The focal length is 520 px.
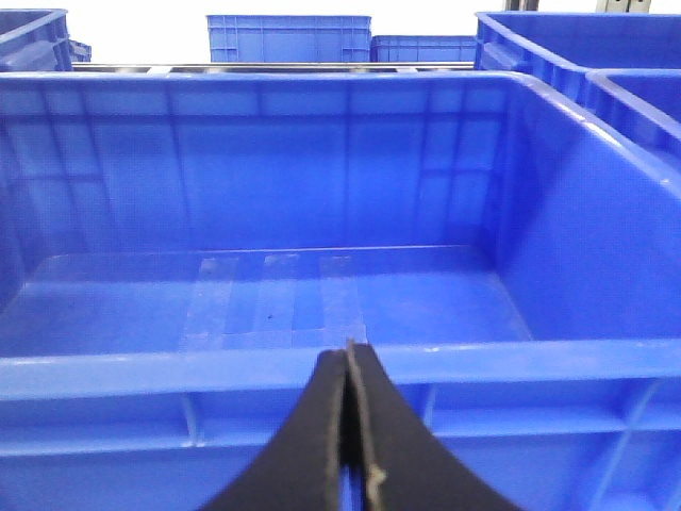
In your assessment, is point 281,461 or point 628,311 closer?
point 281,461

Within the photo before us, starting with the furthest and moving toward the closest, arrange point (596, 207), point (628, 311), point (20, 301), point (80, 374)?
point (20, 301) > point (596, 207) > point (628, 311) > point (80, 374)

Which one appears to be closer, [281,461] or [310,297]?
[281,461]

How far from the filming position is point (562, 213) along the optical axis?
1.085 ft

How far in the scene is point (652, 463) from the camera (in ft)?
0.62

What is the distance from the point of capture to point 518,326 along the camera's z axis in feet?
1.26

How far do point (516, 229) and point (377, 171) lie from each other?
0.12m

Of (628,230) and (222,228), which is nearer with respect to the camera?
(628,230)

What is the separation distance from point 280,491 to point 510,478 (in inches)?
5.78

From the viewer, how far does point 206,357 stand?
0.15 metres

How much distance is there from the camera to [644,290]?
0.25 meters

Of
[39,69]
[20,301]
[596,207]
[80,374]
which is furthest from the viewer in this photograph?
[39,69]

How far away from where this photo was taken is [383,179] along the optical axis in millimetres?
435

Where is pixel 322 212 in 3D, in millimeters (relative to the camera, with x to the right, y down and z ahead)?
(-19, -28, 448)

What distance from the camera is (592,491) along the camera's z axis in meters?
0.19

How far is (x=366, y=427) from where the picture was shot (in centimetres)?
8.1

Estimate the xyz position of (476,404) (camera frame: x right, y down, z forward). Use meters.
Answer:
(0.040, 0.049, 0.160)

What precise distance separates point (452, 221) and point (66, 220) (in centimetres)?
32.9

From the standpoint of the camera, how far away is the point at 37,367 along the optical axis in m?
0.14

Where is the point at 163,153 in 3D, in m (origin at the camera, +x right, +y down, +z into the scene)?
(-0.143, -0.072, 0.414)

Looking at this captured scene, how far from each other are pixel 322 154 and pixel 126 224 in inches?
7.04

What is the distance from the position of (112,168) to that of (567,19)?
0.56 metres

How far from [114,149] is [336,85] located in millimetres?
181
